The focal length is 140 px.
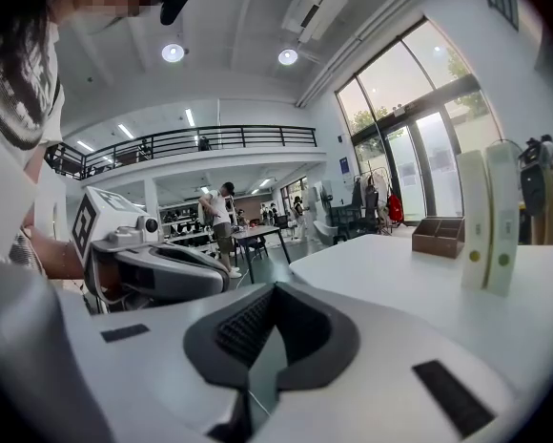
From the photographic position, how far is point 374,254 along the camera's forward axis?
570 millimetres

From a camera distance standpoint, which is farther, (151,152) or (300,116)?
(300,116)

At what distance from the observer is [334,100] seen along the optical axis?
11.390 feet

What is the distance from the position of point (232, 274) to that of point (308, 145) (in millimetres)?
4627

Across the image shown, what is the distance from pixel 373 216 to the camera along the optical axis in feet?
8.34

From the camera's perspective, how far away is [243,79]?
3526mm

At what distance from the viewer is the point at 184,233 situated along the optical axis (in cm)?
374.2

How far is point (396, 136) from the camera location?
8.106 ft

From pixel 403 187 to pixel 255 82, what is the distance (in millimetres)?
5660

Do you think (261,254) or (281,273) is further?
(261,254)

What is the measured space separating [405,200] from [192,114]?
701.2 centimetres

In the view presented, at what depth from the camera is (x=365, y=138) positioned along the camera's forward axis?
3.21 metres

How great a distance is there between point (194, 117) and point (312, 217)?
5.79m

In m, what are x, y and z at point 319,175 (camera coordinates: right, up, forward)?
(1.621, 1.706, 5.026)

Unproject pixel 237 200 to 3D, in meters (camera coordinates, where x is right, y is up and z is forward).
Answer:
(-1.630, 0.897, 5.856)

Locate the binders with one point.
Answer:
(504, 221)

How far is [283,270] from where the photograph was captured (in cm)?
256.6
